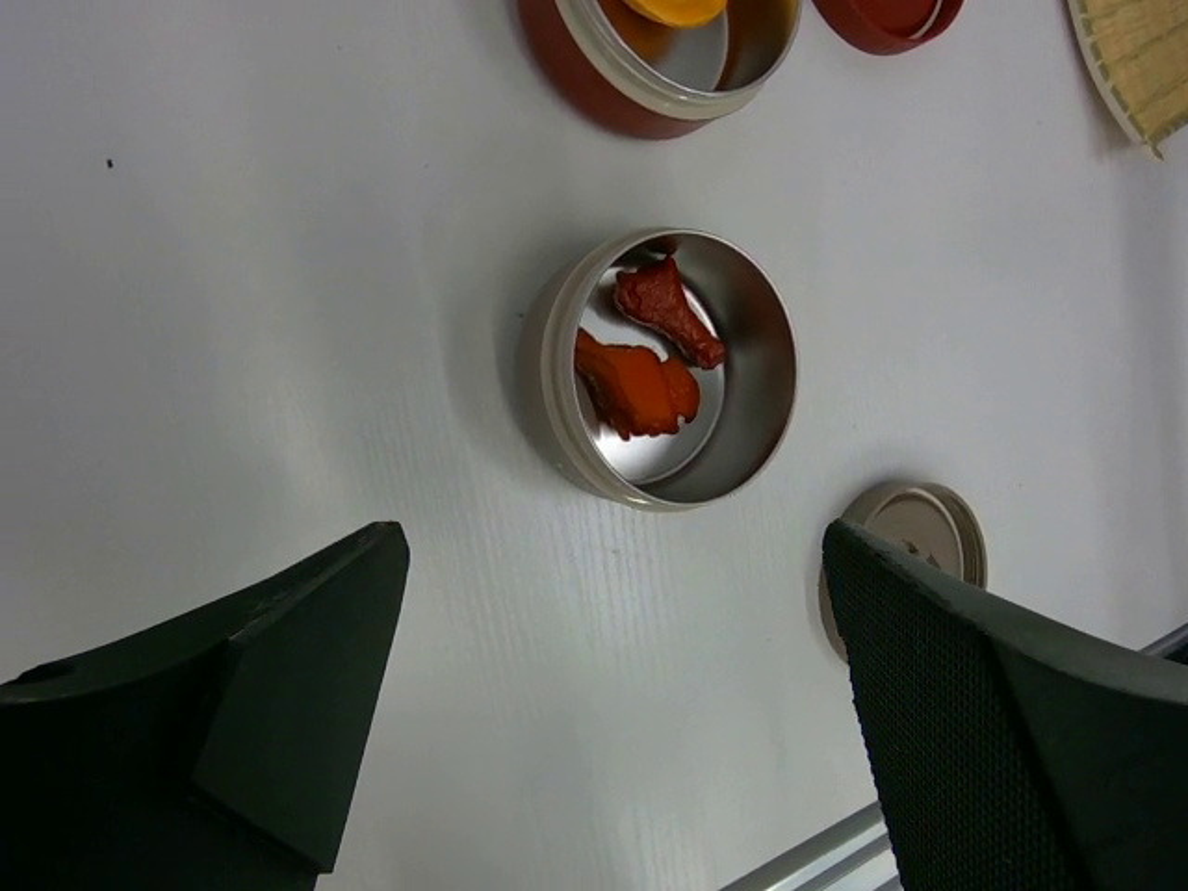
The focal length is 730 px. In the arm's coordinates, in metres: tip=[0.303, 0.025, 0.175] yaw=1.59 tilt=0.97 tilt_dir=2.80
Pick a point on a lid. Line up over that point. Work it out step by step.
Lid: pixel (877, 26)
Going straight down, the gripper lands at: (434, 499)
Gap right in the picture ≈ 0.227 m
Gap up in the picture ≈ 0.240 m
Picture right, in the arm's axes = (cos(yaw), sin(yaw)) = (cos(1.59), sin(1.59)) = (-0.019, 1.000)
Picture up, in the arm's axes = (-sin(yaw), cos(yaw)) = (-1.000, -0.019)
Move = gap right × picture right + gap up × picture up = 0.227 × (-0.019, 1.000) + 0.240 × (-1.000, -0.019) = (-0.244, 0.222) m
Goal = tip + move = (0.303, 0.025) + (-0.244, 0.222) = (0.059, 0.247) m
Distance to move = √((-0.244)² + 0.222²) = 0.330 m
Lined up before moving (within 0.02 m)? 0.330 ≥ 0.02, so no
